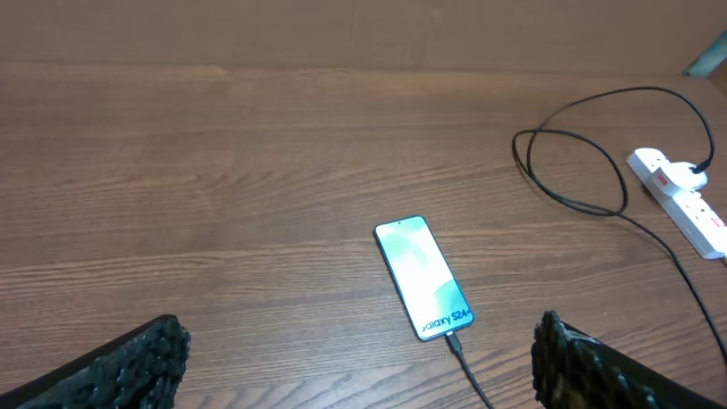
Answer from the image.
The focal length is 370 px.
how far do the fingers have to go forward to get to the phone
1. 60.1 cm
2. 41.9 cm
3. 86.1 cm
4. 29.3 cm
4
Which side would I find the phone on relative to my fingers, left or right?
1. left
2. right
2
